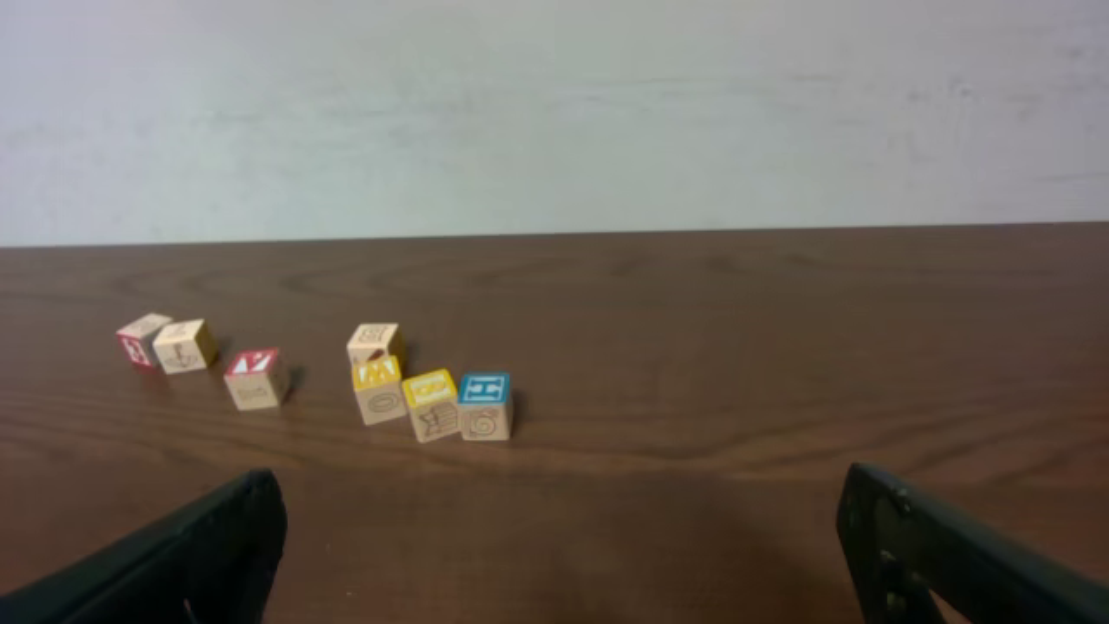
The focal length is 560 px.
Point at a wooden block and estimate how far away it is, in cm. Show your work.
Location: (487, 389)
Endpoints: (486, 373), (486, 439)
Span in pixels = 439 - 373 = 66 px
Real span ~ 4.0 cm
Distance from the camera = focal length * real span / span in pixels = 560 * 4.0 / 66 = 33.9 cm
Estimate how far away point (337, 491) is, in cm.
32.1
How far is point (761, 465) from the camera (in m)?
0.316
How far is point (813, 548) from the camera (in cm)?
27.0
